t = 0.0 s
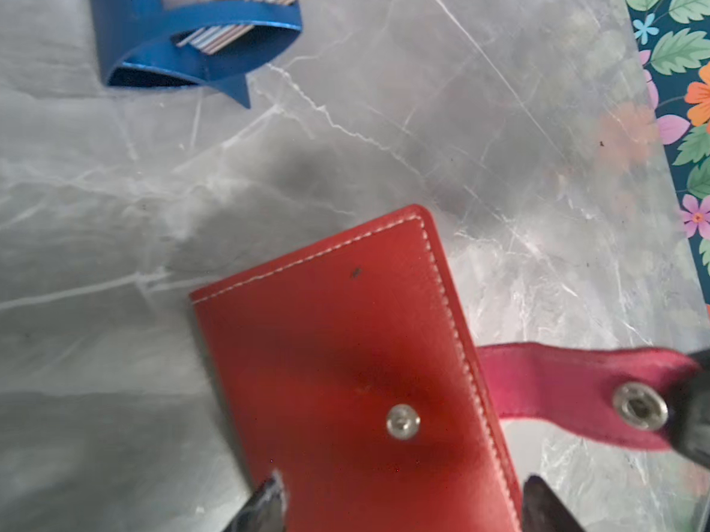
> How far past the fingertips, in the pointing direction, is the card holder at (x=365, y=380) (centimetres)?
2.1 centimeters
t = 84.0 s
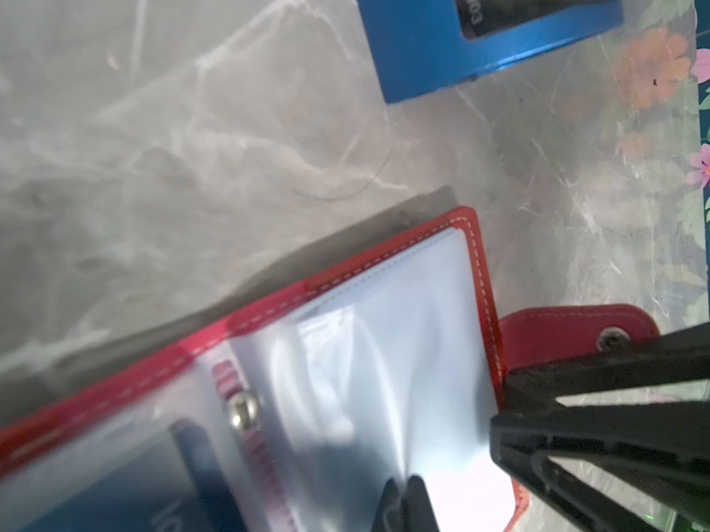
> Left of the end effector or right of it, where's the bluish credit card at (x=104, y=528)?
left
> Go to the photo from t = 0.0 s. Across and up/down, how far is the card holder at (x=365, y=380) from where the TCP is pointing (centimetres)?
left: 1.3 centimeters and up: 1.4 centimeters
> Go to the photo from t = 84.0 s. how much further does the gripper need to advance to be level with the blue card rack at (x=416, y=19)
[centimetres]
4.3 centimeters
